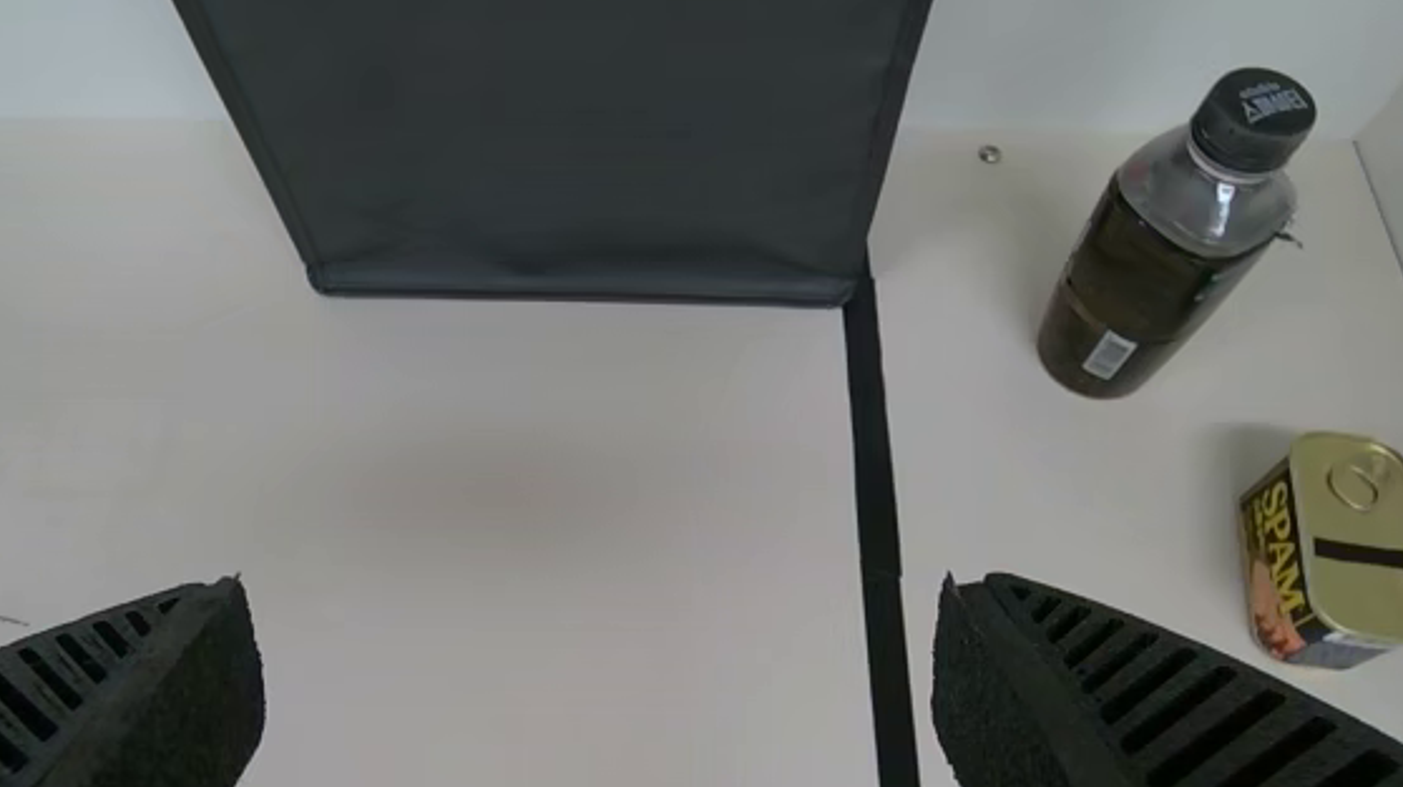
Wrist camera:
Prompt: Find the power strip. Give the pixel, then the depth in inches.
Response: no power strip in view

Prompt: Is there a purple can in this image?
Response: nope

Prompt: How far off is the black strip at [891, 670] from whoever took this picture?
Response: 17.9 inches

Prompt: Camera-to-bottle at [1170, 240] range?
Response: 16.6 inches

